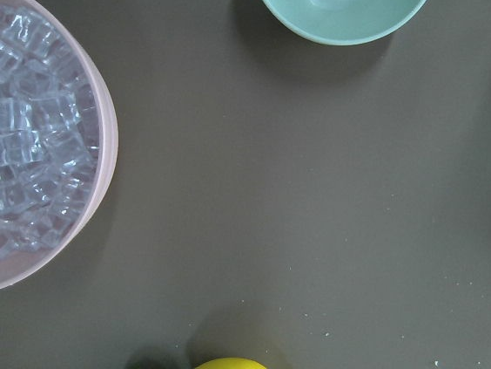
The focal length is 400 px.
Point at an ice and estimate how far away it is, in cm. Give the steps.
Position in the image: (14, 111)
Edge pixels: (15, 99), (15, 130)
Size in pixels = 130 − 99 = 31 px
Real size ≈ 2.1 cm
Distance from the camera = focal length × real size ÷ size in pixels = 400 × 2.1 ÷ 31 = 27.1 cm
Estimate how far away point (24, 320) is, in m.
0.348
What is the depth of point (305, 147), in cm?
33.9
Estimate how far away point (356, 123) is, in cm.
33.7
